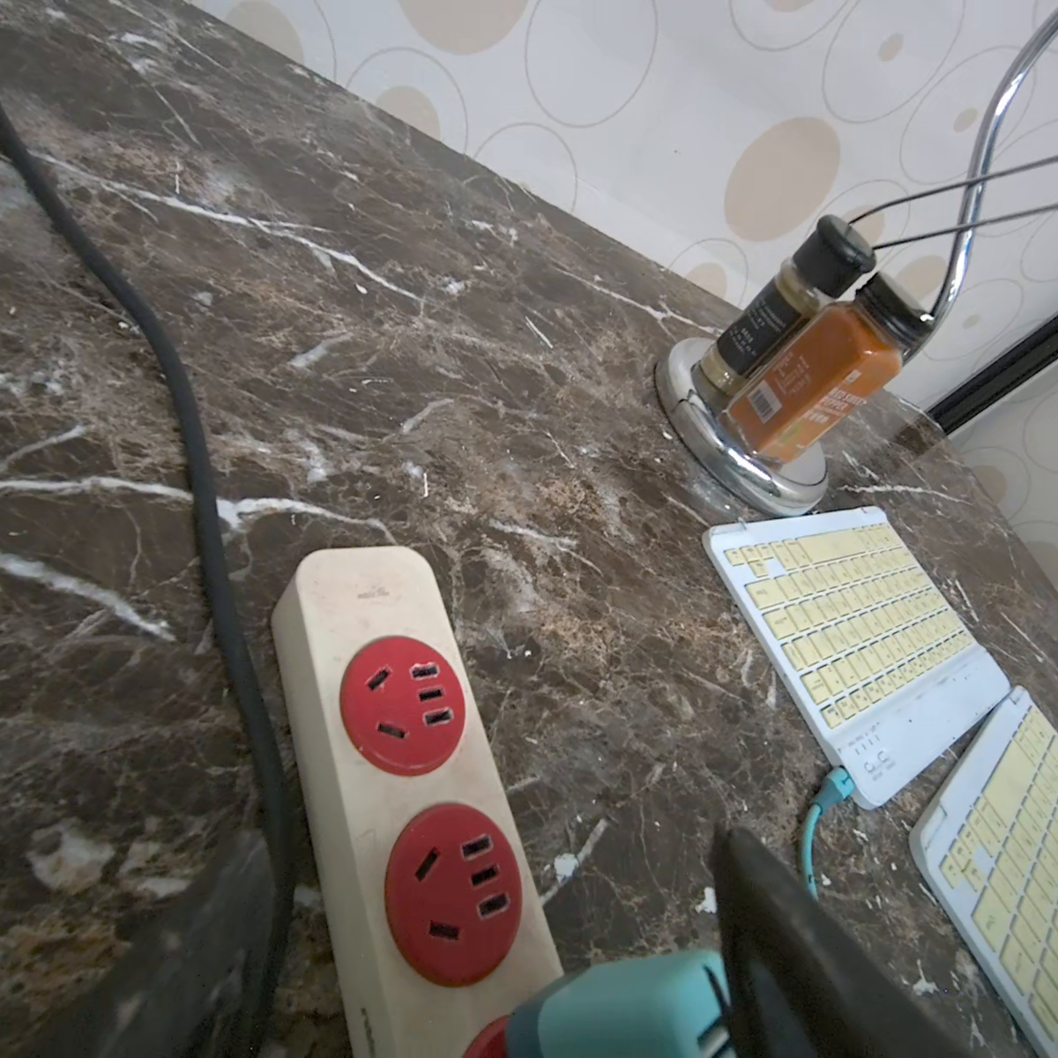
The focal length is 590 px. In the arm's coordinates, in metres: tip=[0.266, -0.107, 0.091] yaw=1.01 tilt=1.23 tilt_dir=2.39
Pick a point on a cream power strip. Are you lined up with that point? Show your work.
Cream power strip: at (433, 909)
Spot straight below the gripper: (366, 921)
Gap right in the picture: about 0.015 m
Gap up in the picture: about 0.003 m
Picture right, in the arm's axes = (cos(yaw), sin(yaw)) = (cos(1.01), sin(1.01)) = (0.532, 0.847)
Picture up, in the arm's axes = (-sin(yaw), cos(yaw)) = (-0.847, 0.532)
Move = gap right * picture right + gap up * picture up = 0.015 * (0.532, 0.847) + 0.003 * (-0.847, 0.532) = (0.005, 0.014) m
New position = tip + move = (0.266, -0.107) + (0.005, 0.014) = (0.271, -0.093) m
Length of the move = sqrt(0.005^2 + 0.014^2) = 0.015 m
Lined up (within 0.02 m)? 0.015 < 0.02, so yes
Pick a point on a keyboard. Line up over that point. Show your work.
Keyboard: at (891, 677)
Spot straight below the gripper: (366, 921)
Gap right in the picture: about 0.310 m
Gap up in the picture: about 0.140 m
Picture right, in the arm's axes = (cos(yaw), sin(yaw)) = (cos(1.01), sin(1.01)) = (0.532, 0.847)
Picture up, in the arm's axes = (-sin(yaw), cos(yaw)) = (-0.847, 0.532)
Move = gap right * picture right + gap up * picture up = 0.310 * (0.532, 0.847) + 0.140 * (-0.847, 0.532) = (0.046, 0.337) m
New position = tip + move = (0.266, -0.107) + (0.046, 0.337) = (0.312, 0.230) m
Length of the move = sqrt(0.046^2 + 0.337^2) = 0.340 m
Lined up already (within 0.02 m)? 0.340 >= 0.02, so no
